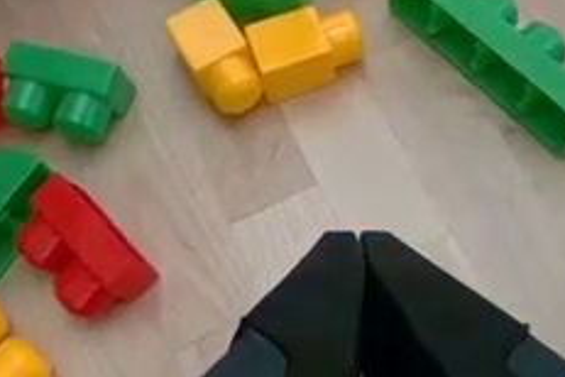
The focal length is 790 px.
Compute the real length of the red block @ (74, 246).
A: 7cm B: 3cm C: 1cm D: 2cm
Answer: A: 7cm
